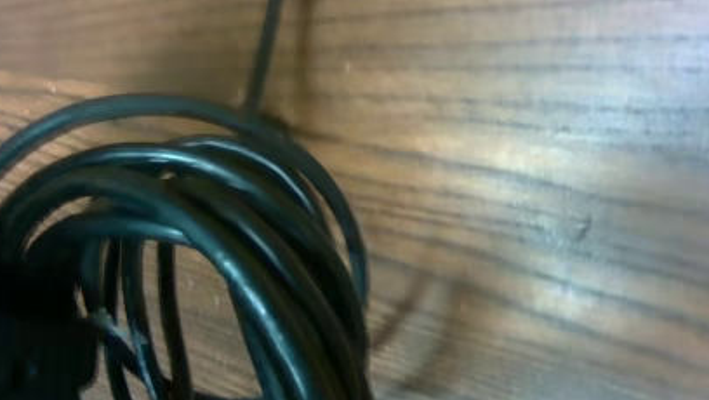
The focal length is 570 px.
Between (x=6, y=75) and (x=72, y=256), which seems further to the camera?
(x=6, y=75)

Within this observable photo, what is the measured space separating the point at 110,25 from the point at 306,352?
0.18 m

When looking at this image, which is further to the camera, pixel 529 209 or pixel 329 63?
pixel 329 63

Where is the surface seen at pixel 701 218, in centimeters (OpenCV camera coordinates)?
(7.8, 0.4, 12.7)

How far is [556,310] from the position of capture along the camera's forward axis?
0.14 m

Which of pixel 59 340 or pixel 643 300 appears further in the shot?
pixel 643 300

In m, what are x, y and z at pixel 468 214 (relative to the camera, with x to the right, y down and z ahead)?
(0.030, 0.004, 0.151)

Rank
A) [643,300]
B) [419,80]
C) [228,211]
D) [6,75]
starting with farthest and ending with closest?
[6,75] > [419,80] > [643,300] > [228,211]

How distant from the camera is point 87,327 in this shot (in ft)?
0.38

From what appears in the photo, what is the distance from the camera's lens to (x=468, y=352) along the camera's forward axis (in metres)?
0.15

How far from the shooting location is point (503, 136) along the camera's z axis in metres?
0.15

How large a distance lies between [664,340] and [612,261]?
0.83 inches

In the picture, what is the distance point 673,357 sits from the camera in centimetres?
12.8

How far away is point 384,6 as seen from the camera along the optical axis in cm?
16.4

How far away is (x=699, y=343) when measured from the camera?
12.6cm

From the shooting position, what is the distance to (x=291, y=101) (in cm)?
17.7

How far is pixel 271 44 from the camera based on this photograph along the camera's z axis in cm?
18.1

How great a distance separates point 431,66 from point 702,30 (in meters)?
0.06

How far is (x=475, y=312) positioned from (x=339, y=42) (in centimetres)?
8.7

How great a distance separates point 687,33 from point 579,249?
0.176 feet

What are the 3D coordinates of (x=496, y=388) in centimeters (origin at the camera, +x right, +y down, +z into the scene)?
(3.7, 5.0, 14.6)

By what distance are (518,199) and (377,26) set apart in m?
0.06

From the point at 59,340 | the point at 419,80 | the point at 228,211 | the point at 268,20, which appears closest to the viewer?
the point at 228,211
